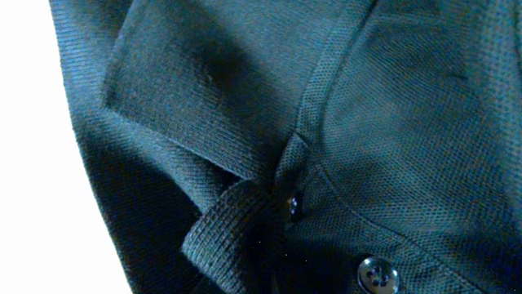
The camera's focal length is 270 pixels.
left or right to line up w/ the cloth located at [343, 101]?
Right
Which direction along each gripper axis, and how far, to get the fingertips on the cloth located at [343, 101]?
2.7 cm to the right, 5.0 cm up and 0.9 cm forward
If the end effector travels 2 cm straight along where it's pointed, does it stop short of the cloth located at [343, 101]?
No
